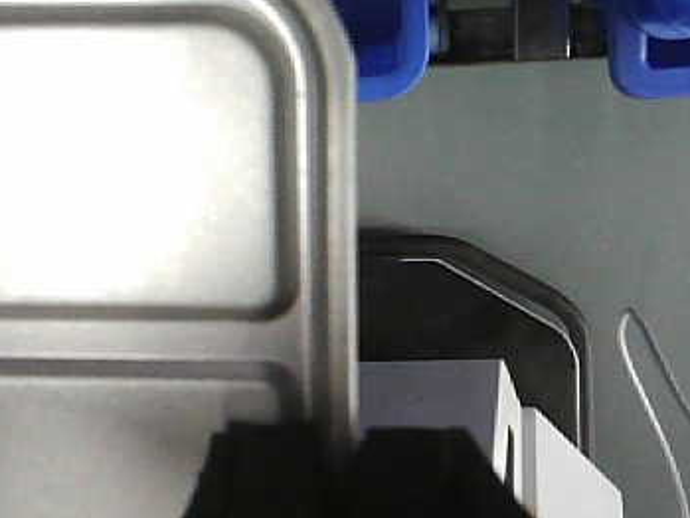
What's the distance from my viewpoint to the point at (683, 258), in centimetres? I'd estimate 91.5cm.
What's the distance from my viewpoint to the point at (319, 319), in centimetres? I'd estimate 12.7cm.
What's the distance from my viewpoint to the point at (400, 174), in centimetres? I'd estimate 105.8cm.
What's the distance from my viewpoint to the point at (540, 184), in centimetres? I'd estimate 93.3cm.
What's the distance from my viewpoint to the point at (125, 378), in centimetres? I'd estimate 13.5cm.
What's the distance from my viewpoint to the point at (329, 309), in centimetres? I'd estimate 12.6cm.
